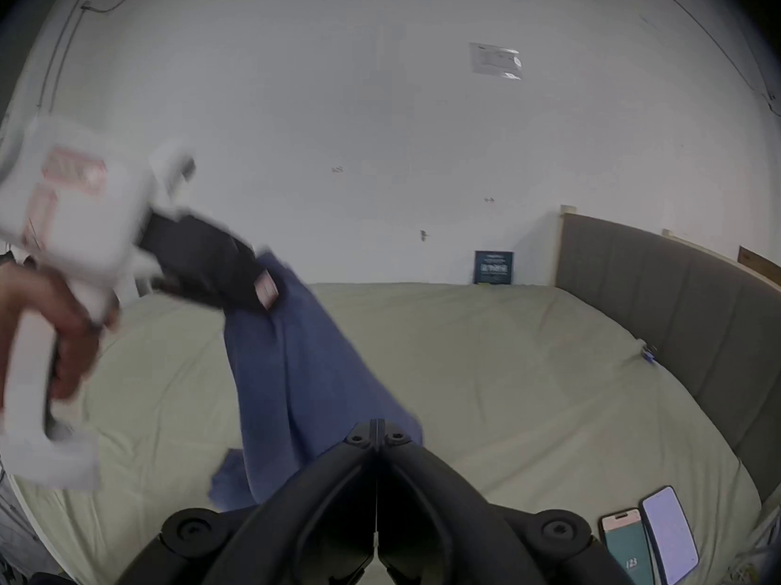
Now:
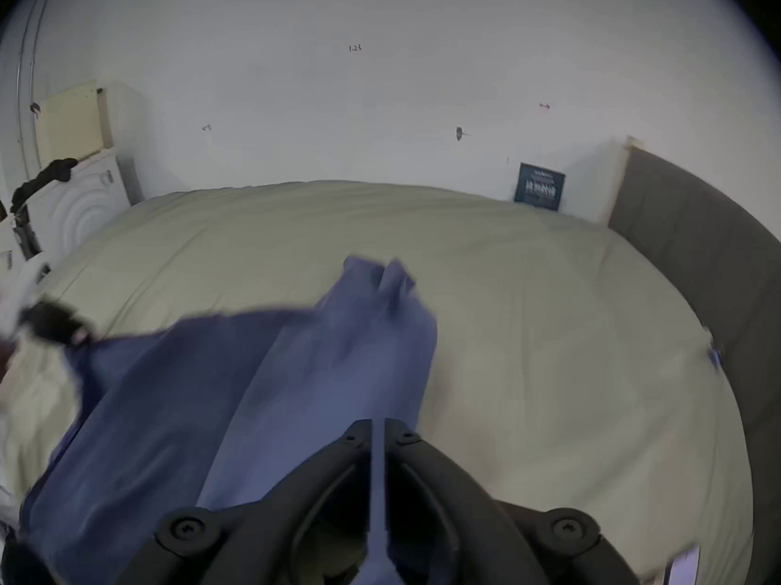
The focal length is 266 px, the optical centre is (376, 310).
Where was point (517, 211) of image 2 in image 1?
[473, 289]
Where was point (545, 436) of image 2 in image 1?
[498, 434]
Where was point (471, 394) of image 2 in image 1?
[444, 417]
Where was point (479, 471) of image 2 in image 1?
[457, 458]
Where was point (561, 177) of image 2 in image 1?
[510, 254]
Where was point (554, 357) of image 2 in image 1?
[500, 389]
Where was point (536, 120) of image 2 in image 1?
[482, 213]
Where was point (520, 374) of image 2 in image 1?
[476, 402]
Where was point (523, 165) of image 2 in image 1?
[477, 252]
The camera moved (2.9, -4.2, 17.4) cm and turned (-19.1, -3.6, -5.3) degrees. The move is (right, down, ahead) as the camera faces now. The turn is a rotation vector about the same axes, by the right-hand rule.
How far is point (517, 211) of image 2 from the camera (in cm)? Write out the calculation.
Match in image 1: (473, 289)
Lens distortion: too large to triangulate
Estimated depth ≈ 63.8 cm
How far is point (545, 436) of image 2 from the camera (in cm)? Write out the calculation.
Match in image 1: (498, 434)
Lens distortion: too large to triangulate
Estimated depth ≈ 21.3 cm
